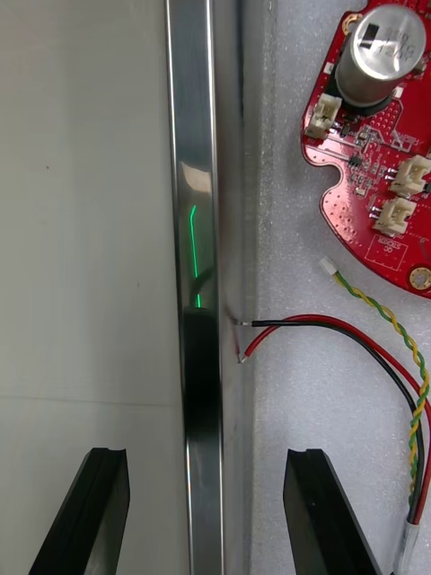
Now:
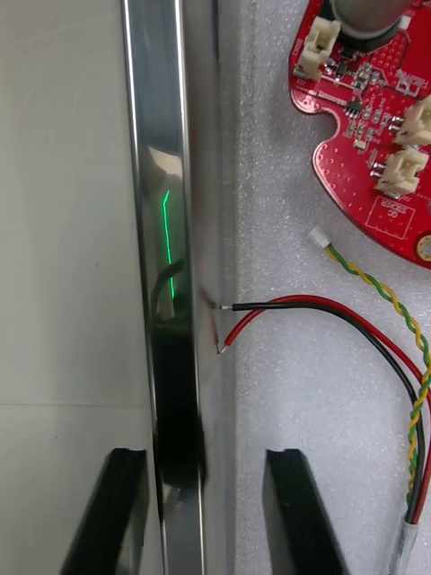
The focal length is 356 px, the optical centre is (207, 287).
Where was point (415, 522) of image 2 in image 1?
[416, 522]
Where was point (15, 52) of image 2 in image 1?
[78, 111]
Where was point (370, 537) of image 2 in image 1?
[375, 535]
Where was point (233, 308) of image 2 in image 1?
[253, 324]
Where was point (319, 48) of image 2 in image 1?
[324, 117]
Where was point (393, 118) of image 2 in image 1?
[389, 169]
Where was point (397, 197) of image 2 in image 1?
[392, 235]
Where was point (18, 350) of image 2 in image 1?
[68, 354]
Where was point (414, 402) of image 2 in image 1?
[413, 412]
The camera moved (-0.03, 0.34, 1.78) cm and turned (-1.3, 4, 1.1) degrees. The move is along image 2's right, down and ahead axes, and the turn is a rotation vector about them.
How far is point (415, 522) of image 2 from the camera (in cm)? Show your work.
Same point in image 1: (416, 522)
Lens distortion: small
Corrected for the turn = (416, 522) rotated by (1.3, -4, -1.1) degrees = (385, 499)
Shift in x = 385 - 415 = -30 px
Pixels from centre = 385 - 207 = 178 px
Depth = (focal length * move right - pixels from centre * move ahead) / shift = (356 * (-0.03) - 178 * 1.78) / (-30) = (-10.68 - 316.84) / (-30) = -327.52 / (-30) = 10.9 cm
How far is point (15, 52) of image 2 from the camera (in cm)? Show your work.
Same point in image 1: (78, 111)
Lens distortion: small
Corrected for the turn = (78, 111) rotated by (1.3, -4, -1.1) degrees = (44, 98)
Shift in y = 98 - 52 = 46 px
Pixels from centre = 98 - 287 = -189 px
Depth = (focal length * move down - pixels from centre * move ahead) / shift = (356 * 0.34 - (-189) * 1.78) / 46 = (121.04 - (-336.42)) / 46 = 457.46 / 46 = 9.9 cm
